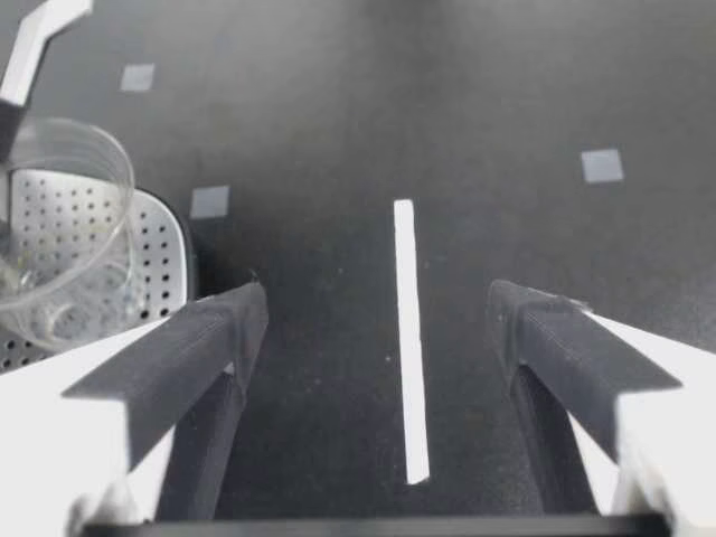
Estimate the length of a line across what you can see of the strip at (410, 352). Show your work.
True size ≈ 14.1 cm
Endpoints: (401, 200), (418, 482)
Size in pixels = √((418 - 401)² + (482 - 200)²) = 283 px
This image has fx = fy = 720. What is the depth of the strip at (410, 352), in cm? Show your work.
Depth = focal length × true size / size in pixels = 720 × 14.1 / 283 = 35.9 cm
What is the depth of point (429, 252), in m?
0.36
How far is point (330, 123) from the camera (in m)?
0.40
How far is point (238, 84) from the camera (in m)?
0.42
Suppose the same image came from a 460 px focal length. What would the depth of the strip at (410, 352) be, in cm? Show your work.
Depth = focal length × true size / size in pixels = 460 × 14.1 / 283 = 22.9 cm
